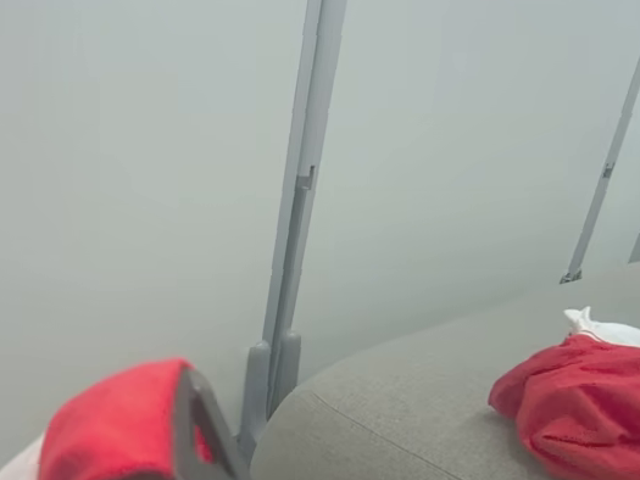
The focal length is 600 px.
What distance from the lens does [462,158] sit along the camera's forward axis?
1.177 m

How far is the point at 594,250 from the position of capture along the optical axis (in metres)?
1.747

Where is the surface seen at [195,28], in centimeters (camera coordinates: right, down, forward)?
(-13.8, -23.2, 68.6)

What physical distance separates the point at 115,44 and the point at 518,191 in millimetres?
983

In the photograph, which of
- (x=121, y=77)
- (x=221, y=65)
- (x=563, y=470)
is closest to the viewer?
(x=563, y=470)

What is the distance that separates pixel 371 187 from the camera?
1009 millimetres

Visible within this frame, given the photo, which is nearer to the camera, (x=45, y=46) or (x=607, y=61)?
(x=45, y=46)

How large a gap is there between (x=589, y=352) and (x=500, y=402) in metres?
0.076

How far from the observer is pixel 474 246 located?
4.342 feet

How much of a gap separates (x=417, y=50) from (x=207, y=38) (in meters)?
0.391

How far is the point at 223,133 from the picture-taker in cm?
75.5

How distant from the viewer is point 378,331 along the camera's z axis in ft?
3.800

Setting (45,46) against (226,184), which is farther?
(226,184)

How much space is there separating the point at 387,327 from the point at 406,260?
132 mm

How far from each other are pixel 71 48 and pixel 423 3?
56.0cm

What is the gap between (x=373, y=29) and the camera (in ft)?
2.981

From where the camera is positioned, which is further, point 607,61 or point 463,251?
point 607,61

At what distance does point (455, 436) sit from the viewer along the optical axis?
51.2 cm

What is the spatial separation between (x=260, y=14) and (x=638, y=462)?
59.6 cm

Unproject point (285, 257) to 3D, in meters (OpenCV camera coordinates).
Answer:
(-0.051, 0.026, 0.912)

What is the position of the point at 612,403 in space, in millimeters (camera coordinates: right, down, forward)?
(202, 116, 452)

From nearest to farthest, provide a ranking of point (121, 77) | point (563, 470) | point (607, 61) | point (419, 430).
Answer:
point (563, 470), point (419, 430), point (121, 77), point (607, 61)

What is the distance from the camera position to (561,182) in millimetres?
1502
